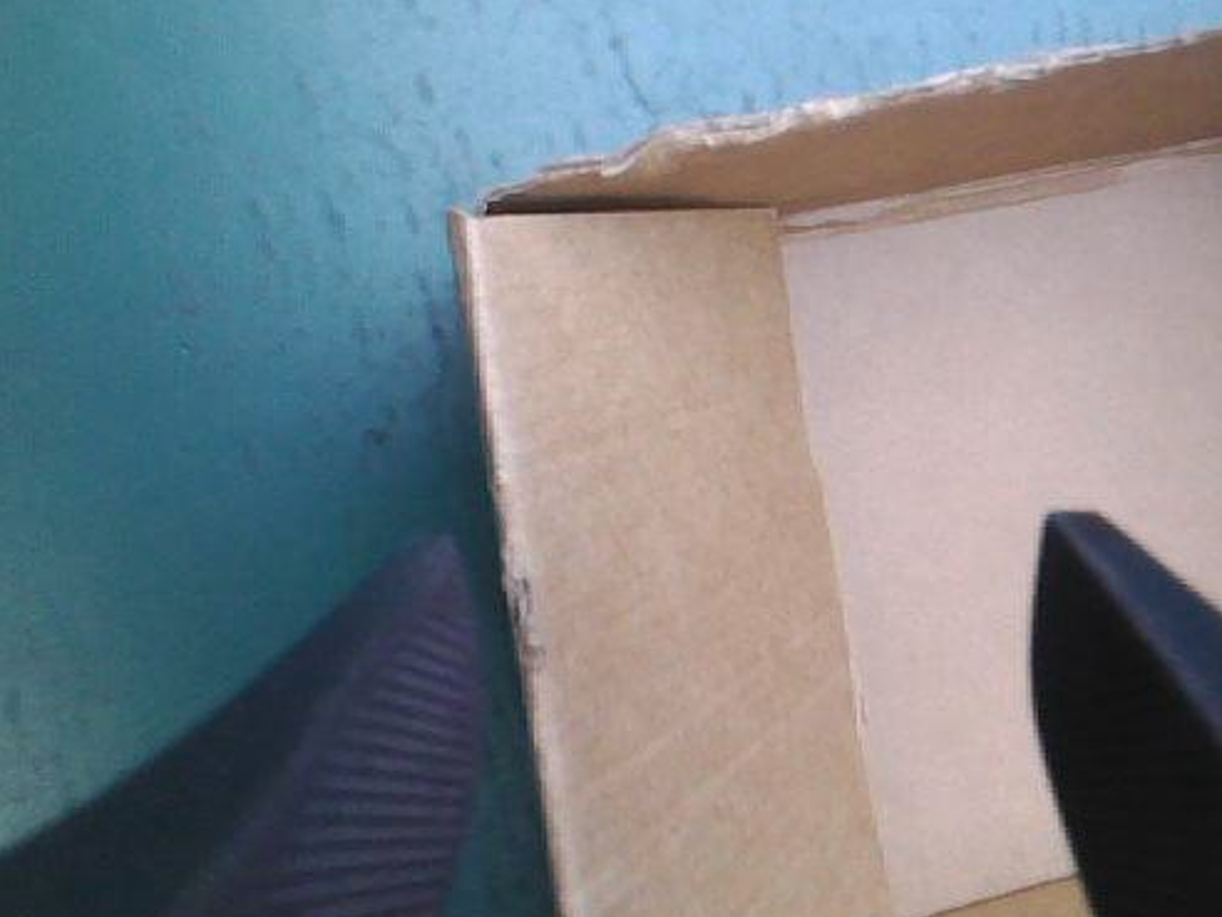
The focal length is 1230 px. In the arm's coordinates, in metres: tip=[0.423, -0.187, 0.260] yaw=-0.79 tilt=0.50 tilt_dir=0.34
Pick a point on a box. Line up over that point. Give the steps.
Box: at (803, 354)
Spot straight below the gripper: (579, 492)
Offset right in the picture ≈ 0.056 m
Offset up in the picture ≈ 0.032 m
Picture right, in the arm's axes = (cos(yaw), sin(yaw)) = (cos(-0.79), sin(-0.79)) = (0.704, -0.710)
Picture up, in the arm's axes = (-sin(yaw), cos(yaw)) = (0.710, 0.704)
Move = offset right * picture right + offset up * picture up = 0.056 * (0.704, -0.710) + 0.032 * (0.710, 0.704) = (0.062, -0.017) m
New position = tip + move = (0.423, -0.187) + (0.062, -0.017) = (0.485, -0.204) m
Distance to move = sqrt(0.062^2 + (-0.017)^2) = 0.064 m
Lined up to begin with (within 0.02 m)? 0.064 >= 0.02, so no
